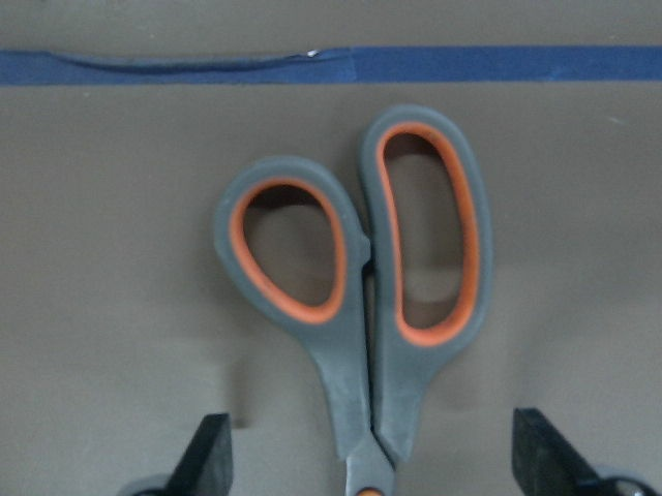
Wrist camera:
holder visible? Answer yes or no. No.
I want to know how far the handles at column 339, row 346 is from the camera. Report lengths in millimeters. Write "unknown" for anything that's not in the picture. 144 mm.
